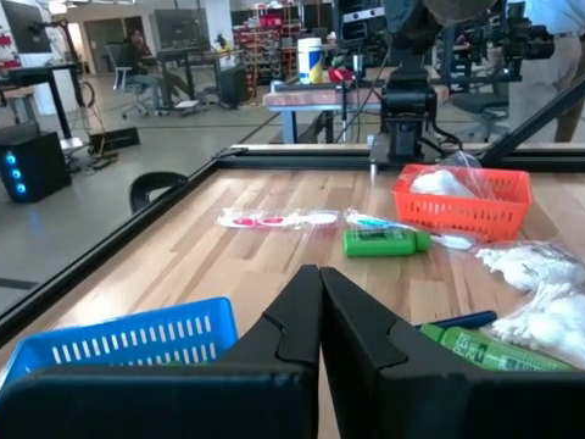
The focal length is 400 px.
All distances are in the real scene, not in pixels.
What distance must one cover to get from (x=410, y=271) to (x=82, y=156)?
419.5 cm

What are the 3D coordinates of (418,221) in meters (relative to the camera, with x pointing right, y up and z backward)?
(0.161, -0.002, -0.510)

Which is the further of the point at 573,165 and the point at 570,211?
the point at 573,165

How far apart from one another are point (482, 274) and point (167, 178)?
1.641 ft

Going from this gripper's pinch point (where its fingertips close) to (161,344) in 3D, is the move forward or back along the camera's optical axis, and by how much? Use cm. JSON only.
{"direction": "forward", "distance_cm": 19.3}

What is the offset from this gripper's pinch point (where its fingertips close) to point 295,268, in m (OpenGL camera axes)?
(-0.004, -0.037, -0.344)

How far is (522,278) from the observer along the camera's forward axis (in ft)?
1.248

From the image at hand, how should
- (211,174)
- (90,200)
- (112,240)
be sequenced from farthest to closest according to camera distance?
(90,200) > (211,174) > (112,240)

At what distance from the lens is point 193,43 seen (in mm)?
4550

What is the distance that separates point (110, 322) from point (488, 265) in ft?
1.226

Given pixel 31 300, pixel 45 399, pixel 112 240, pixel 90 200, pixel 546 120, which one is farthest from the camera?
pixel 90 200

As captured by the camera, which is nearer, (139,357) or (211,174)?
(139,357)

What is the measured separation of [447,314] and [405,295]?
44 millimetres

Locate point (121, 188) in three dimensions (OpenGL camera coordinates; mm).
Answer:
(-1464, 265, -3320)

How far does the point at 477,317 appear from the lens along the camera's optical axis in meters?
0.344

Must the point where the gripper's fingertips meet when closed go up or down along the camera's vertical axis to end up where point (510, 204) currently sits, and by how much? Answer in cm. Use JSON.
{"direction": "up", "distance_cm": 3.7}

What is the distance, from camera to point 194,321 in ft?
1.008

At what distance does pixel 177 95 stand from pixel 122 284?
4.935m

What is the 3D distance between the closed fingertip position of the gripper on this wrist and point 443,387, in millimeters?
69

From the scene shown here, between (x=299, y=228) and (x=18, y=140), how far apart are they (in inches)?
133.29

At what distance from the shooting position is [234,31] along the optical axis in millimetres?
4650

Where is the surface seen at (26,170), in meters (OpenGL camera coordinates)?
(-2.128, 0.394, -3.066)

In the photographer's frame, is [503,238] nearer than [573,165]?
Yes

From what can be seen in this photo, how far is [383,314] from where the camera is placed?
0.076m

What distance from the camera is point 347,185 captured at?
26.78 inches

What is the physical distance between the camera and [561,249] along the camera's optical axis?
44.1cm

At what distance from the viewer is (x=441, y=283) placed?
40.7 centimetres
